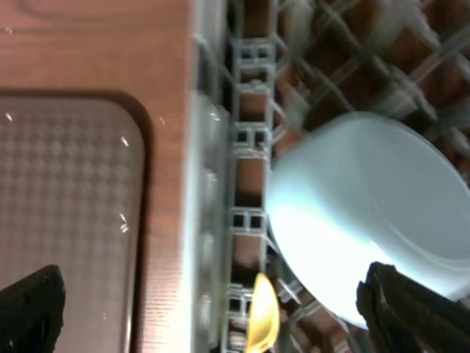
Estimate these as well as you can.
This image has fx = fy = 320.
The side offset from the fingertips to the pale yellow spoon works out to 4 cm right.
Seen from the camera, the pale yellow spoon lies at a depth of 23 cm.
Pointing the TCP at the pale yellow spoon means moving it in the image down.
